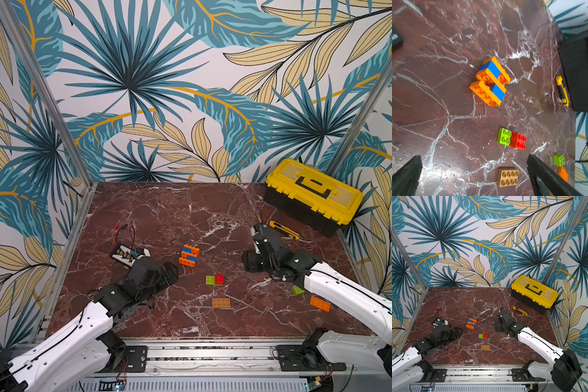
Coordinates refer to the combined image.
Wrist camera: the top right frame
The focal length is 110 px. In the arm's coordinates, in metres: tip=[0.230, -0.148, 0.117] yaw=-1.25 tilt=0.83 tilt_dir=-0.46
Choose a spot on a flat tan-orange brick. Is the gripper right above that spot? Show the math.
Flat tan-orange brick: at (508, 177)
Where the gripper would land: (435, 136)
Offset right in the picture ≈ 0.165 m
Offset up in the picture ≈ -0.110 m
Picture right, in the arm's axes = (cos(yaw), sin(yaw)) = (cos(-1.25), sin(-1.25)) = (0.315, -0.949)
Picture up, in the arm's axes = (-sin(yaw), cos(yaw)) = (0.949, 0.315)
Move = offset right × picture right + offset up × picture up = 0.165 × (0.315, -0.949) + (-0.110) × (0.949, 0.315) = (-0.052, -0.191) m
New position = tip + move = (0.230, -0.148) + (-0.052, -0.191) = (0.178, -0.339) m
Length of the move = √((-0.052)² + (-0.191)²) = 0.198 m
Lined up (within 0.02 m)? 0.198 ≥ 0.02, so no
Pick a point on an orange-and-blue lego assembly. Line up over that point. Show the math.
Orange-and-blue lego assembly: at (491, 81)
Where the gripper would land: (435, 136)
Offset right in the picture ≈ 0.101 m
Offset up in the picture ≈ 0.092 m
Picture right, in the arm's axes = (cos(yaw), sin(yaw)) = (cos(-1.25), sin(-1.25)) = (0.315, -0.949)
Picture up, in the arm's axes = (-sin(yaw), cos(yaw)) = (0.949, 0.315)
Move = offset right × picture right + offset up × picture up = 0.101 × (0.315, -0.949) + 0.092 × (0.949, 0.315) = (0.119, -0.067) m
New position = tip + move = (0.230, -0.148) + (0.119, -0.067) = (0.349, -0.215) m
Length of the move = √(0.119² + (-0.067)²) = 0.137 m
Lined up to begin with (within 0.02 m)? 0.137 ≥ 0.02, so no
